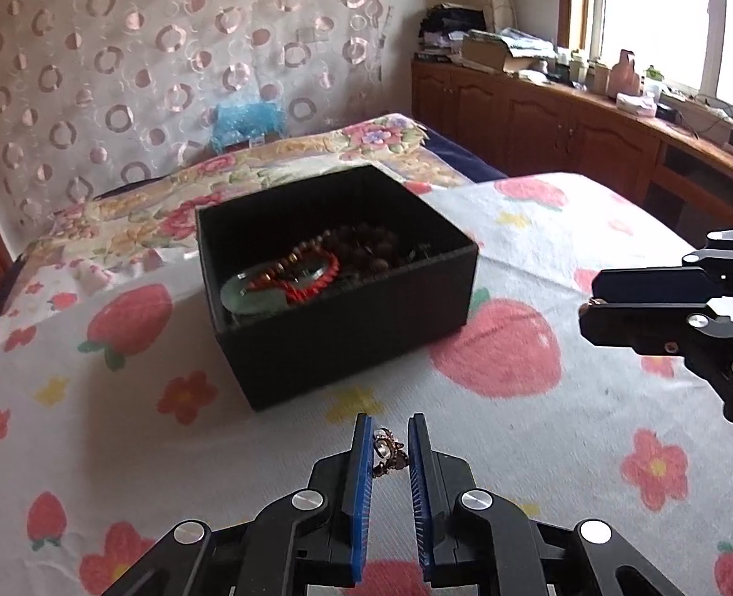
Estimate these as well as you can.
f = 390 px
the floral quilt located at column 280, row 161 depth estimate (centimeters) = 118.9
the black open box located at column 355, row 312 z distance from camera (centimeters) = 16.9
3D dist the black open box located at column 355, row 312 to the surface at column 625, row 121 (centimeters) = 134.8
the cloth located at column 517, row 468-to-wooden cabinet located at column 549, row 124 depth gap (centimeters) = 116.2
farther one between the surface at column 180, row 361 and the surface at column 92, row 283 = surface at column 92, row 283
